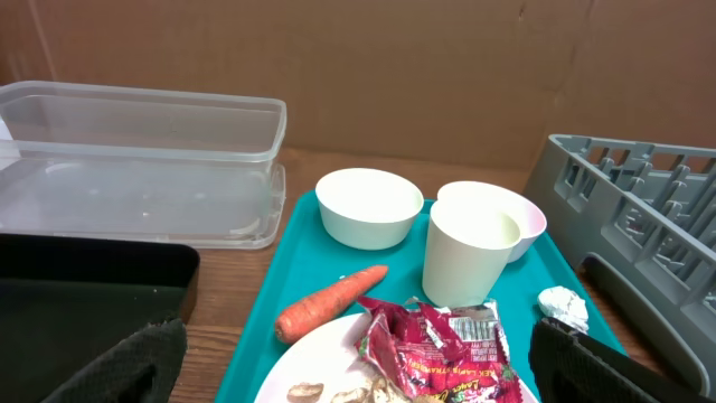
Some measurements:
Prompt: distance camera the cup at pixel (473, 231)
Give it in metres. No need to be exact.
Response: About 0.34 metres.

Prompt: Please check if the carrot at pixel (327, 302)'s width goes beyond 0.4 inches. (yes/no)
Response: Yes.

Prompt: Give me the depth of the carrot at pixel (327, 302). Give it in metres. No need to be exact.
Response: About 0.29 metres.

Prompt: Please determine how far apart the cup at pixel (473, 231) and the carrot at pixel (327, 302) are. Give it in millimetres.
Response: About 150 millimetres.

